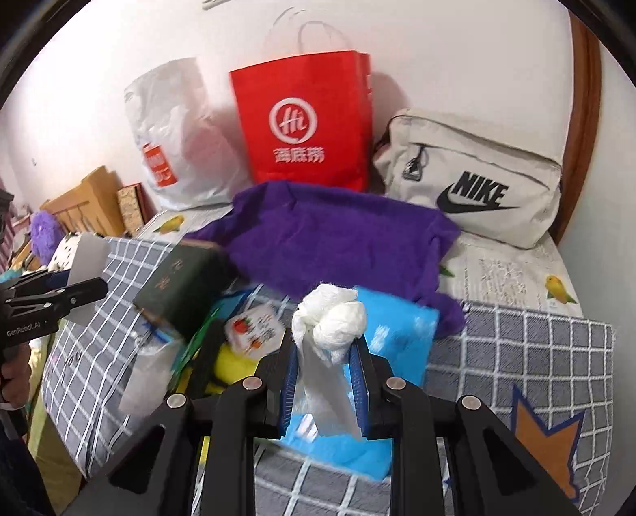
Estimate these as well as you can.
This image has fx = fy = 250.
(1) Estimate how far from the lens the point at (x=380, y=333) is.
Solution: Estimated at 19 centimetres.
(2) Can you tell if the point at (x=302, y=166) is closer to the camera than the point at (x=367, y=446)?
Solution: no
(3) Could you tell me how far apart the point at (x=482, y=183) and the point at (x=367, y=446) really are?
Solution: Just about 37 centimetres.
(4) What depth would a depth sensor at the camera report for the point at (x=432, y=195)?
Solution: It's roughly 35 centimetres from the lens.
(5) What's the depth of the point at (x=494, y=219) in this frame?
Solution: Somewhere near 32 centimetres.
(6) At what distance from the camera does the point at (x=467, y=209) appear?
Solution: I'd estimate 33 centimetres.
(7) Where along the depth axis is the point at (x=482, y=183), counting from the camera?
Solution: About 31 centimetres from the camera.
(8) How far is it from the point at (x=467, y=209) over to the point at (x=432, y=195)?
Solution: The distance is about 6 centimetres.
